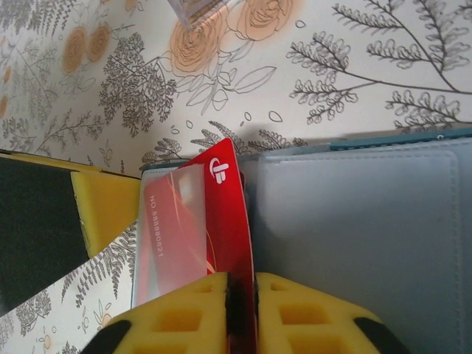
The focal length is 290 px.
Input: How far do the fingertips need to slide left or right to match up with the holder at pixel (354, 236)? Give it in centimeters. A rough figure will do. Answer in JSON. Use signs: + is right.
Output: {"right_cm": 3}
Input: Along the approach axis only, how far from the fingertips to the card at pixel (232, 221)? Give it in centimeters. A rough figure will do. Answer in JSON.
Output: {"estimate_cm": 1}
